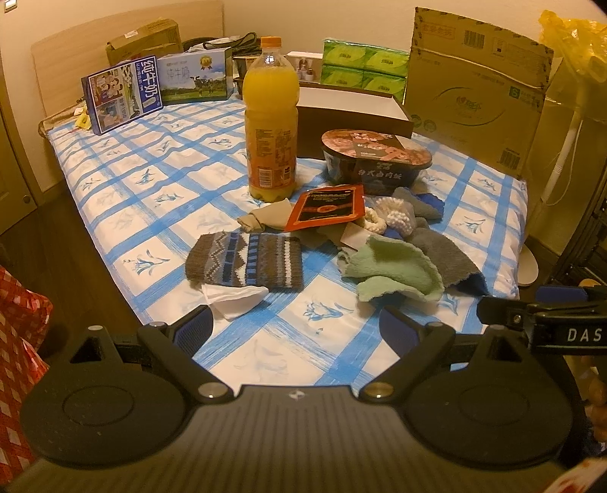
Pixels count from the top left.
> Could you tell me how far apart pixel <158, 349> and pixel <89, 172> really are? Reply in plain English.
Somewhere around 71.2 centimetres.
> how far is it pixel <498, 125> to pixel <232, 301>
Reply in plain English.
Roughly 75.8 centimetres in a straight line.
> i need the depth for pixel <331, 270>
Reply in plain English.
Somewhere near 37.0 centimetres.
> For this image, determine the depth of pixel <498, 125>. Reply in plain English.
56.4 centimetres from the camera.
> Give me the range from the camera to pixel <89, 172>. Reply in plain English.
Estimated at 56.0 centimetres.
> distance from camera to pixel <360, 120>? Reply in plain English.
It's 52.4 centimetres away.
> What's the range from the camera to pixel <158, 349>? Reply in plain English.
About 7.5 centimetres.
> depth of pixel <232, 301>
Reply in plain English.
Pixel <232, 301> sits about 30.7 centimetres away.
